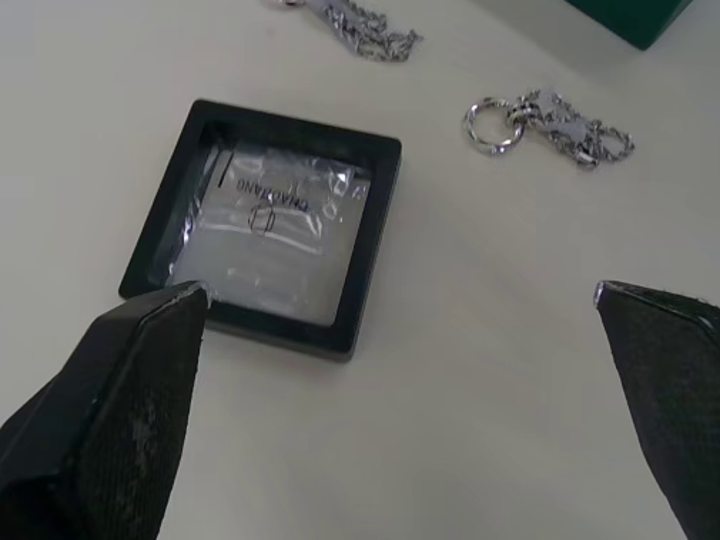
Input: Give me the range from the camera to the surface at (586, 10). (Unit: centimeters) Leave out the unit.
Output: 20.8
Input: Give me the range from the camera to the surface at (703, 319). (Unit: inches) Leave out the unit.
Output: 3.0
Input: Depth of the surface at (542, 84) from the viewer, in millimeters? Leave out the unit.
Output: 201
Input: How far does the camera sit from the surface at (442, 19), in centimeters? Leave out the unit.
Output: 21.1
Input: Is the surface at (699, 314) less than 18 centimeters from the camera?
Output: yes
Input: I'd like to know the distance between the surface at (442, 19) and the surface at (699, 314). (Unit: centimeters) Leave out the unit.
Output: 16.9
